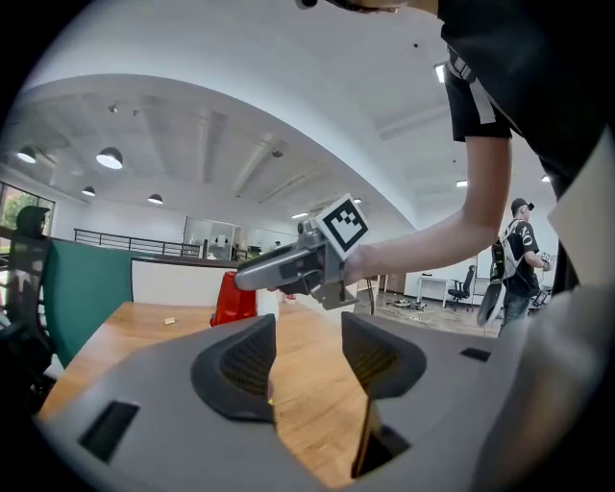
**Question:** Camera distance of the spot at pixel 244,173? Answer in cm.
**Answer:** 379.2

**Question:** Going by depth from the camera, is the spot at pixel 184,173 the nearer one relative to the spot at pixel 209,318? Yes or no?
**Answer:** No

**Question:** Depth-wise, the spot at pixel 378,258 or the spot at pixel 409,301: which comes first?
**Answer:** spot at pixel 378,258

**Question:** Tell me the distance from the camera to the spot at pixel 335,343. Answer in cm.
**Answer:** 49.6

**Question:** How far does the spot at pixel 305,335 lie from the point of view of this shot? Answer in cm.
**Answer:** 53.8

